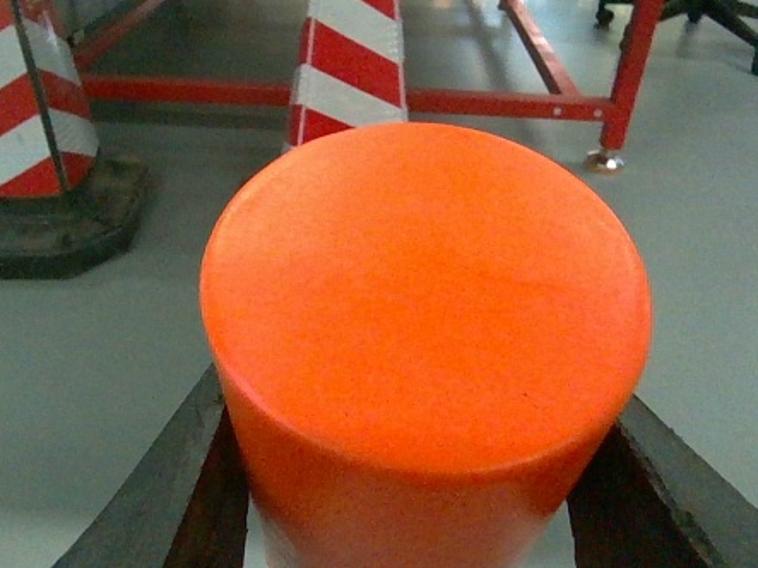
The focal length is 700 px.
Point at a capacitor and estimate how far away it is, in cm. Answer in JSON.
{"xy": [426, 312], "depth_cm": 6.5}
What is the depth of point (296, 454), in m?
0.063
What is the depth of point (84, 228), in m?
1.108
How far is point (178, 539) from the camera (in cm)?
6.6
